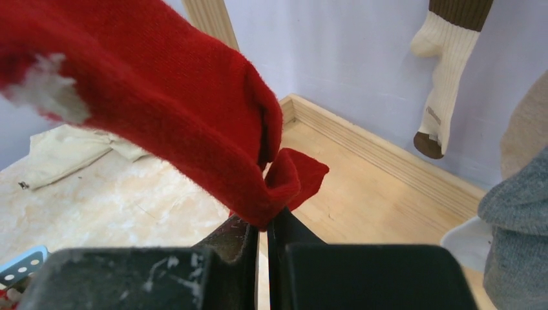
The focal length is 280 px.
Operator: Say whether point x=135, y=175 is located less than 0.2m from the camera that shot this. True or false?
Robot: False
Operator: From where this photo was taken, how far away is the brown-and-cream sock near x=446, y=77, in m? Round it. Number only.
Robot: 0.34
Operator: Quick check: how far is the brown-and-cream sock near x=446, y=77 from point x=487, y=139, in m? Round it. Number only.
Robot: 0.11
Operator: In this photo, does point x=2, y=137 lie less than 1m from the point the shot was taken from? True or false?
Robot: True
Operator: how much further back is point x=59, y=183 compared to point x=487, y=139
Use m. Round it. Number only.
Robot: 0.18
